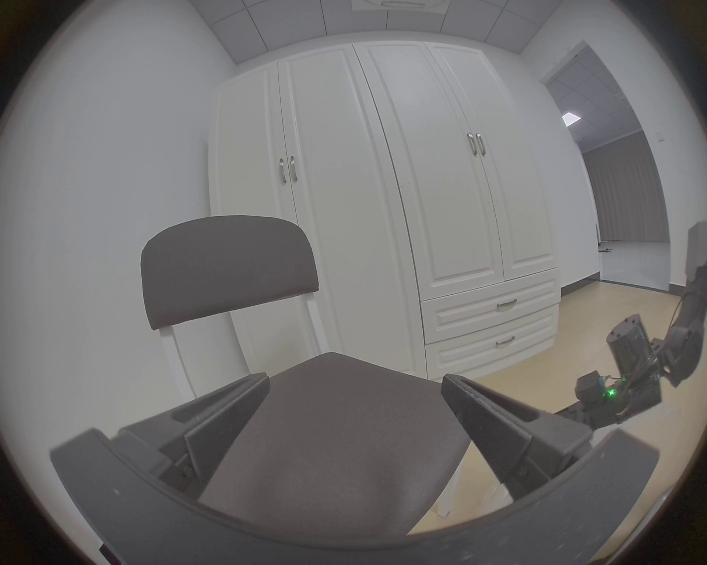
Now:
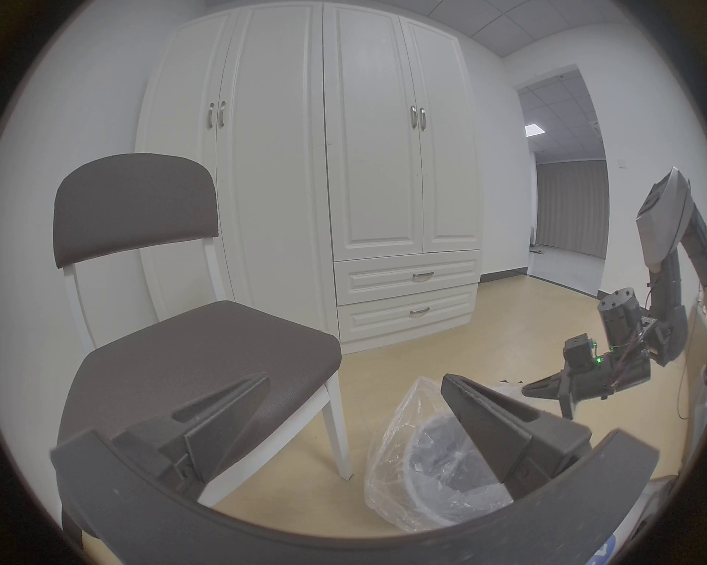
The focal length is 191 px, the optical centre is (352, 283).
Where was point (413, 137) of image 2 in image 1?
[476, 164]
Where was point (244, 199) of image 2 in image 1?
[329, 249]
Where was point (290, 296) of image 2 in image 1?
[379, 338]
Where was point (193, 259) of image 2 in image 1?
[282, 307]
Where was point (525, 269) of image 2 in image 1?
[598, 275]
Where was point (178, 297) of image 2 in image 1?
[267, 342]
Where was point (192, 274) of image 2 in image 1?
[281, 321]
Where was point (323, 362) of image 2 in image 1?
hidden
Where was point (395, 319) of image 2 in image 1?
[481, 351]
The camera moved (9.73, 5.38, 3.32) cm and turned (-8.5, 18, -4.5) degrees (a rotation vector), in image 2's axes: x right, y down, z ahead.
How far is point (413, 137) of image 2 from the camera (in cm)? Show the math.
Match in image 1: (476, 164)
Lens distortion: too large to triangulate
Estimated depth ~ 65.5 cm
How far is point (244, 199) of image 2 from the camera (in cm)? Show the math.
Match in image 1: (329, 249)
Lens distortion: too large to triangulate
Estimated depth ~ 58.1 cm
